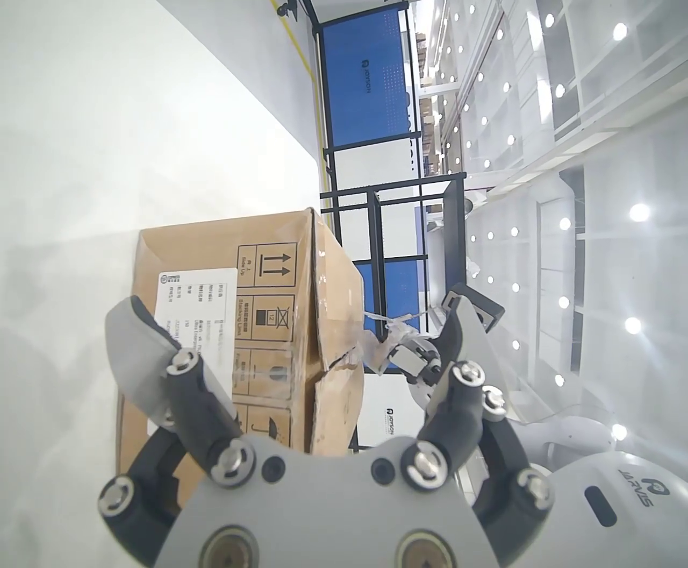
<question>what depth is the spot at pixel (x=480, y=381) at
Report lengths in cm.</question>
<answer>7.6 cm</answer>
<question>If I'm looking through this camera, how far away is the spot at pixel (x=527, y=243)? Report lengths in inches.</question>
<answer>166.9 in</answer>
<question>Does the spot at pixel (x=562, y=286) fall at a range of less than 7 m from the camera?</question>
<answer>yes</answer>
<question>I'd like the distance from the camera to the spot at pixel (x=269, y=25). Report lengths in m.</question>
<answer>1.838 m</answer>
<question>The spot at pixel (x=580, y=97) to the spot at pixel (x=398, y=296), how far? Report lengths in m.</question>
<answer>3.419 m</answer>
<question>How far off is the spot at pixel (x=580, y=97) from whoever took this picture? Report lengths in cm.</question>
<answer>288.4 cm</answer>
